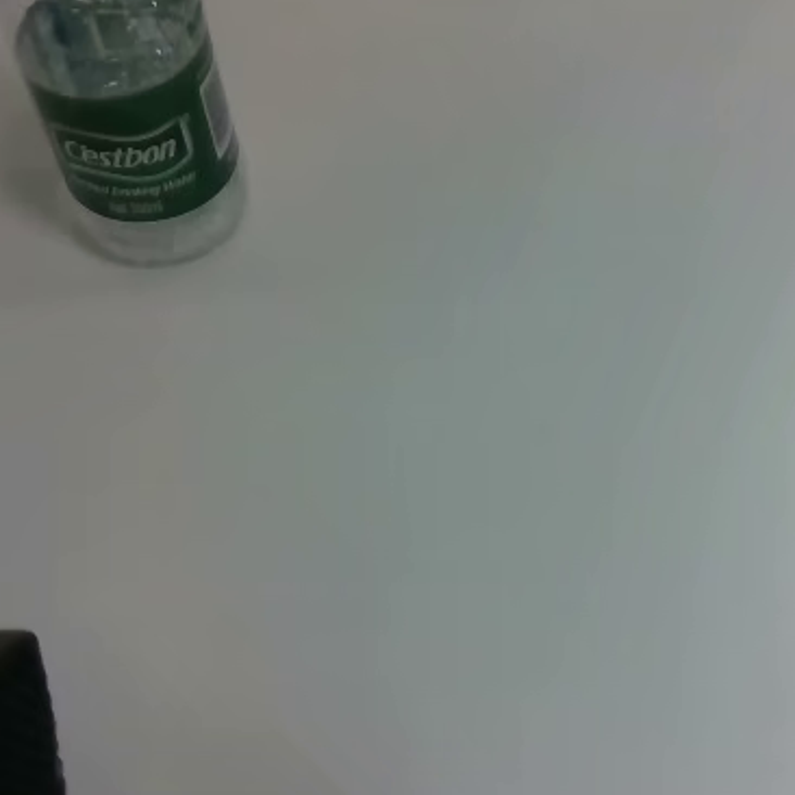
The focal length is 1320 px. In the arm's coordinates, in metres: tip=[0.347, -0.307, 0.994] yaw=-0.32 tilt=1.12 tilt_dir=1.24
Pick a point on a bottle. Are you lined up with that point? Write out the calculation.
Bottle: at (124, 105)
Spot straight below the gripper: below the picture
Error right in the picture ≈ -0.117 m
Error up in the picture ≈ 0.262 m
Picture right, in the arm's axes = (cos(yaw), sin(yaw)) = (cos(-0.32), sin(-0.32)) = (0.949, -0.315)
Picture up, in the arm's axes = (-sin(yaw), cos(yaw)) = (0.315, 0.949)
Move = error right * picture right + error up * picture up = -0.117 * (0.949, -0.315) + 0.262 * (0.315, 0.949) = (-0.029, 0.285) m
Target = tip + move = (0.347, -0.307) + (-0.029, 0.285) = (0.318, -0.022) m
Distance to move = sqrt((-0.029)^2 + 0.285^2) = 0.286 m
Lined up (within 0.02 m)? 0.286 >= 0.02, so no
